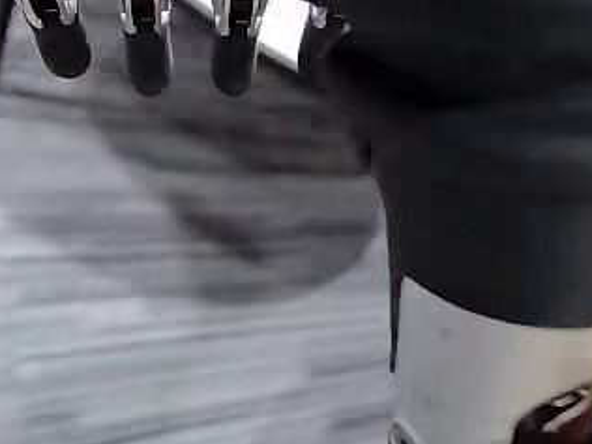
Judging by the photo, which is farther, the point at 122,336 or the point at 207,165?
the point at 207,165

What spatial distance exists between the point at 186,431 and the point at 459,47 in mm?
655

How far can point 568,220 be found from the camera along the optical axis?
6.6 centimetres

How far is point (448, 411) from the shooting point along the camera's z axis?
8.6cm

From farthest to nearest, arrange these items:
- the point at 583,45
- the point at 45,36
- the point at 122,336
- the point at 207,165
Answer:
1. the point at 207,165
2. the point at 122,336
3. the point at 45,36
4. the point at 583,45

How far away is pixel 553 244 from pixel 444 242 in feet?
0.037

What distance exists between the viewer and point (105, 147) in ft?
2.555

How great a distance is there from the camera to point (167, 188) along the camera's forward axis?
80.3 cm

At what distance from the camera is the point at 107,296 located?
667 millimetres

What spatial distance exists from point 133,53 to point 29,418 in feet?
1.651

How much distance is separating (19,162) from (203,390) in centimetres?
37.5

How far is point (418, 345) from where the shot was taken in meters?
0.085

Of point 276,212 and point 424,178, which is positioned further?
point 276,212

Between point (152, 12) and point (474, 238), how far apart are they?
0.419 feet

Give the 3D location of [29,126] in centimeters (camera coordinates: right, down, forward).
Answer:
(-36.2, -13.1, 72.6)

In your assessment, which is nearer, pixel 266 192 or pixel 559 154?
pixel 559 154

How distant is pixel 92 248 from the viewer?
689 millimetres

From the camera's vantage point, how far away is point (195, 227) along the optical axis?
2.613 feet

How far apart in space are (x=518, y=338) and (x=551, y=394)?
0.012 m

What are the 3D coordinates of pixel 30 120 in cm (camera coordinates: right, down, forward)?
(-36.3, -14.0, 73.3)

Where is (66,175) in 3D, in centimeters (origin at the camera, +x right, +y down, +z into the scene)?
(-30.6, -6.3, 72.0)

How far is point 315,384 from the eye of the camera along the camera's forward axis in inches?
30.78

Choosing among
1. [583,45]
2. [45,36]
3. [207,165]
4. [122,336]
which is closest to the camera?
[583,45]
